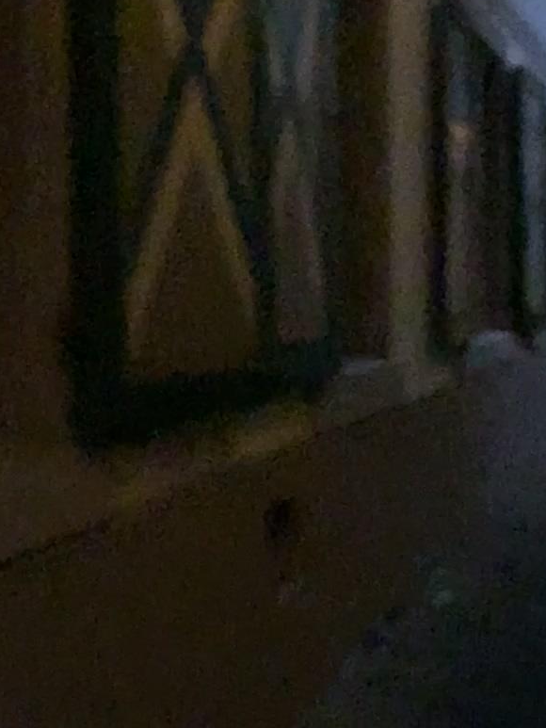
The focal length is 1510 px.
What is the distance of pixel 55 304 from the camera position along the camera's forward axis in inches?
111

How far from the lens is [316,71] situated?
4.32m

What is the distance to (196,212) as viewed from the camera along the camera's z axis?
3.30 m

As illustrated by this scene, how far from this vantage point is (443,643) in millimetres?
4934

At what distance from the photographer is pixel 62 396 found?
2829mm

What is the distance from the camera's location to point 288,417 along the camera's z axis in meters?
4.25

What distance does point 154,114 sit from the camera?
3078 mm

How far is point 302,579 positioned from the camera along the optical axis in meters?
4.48

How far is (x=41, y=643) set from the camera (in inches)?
108
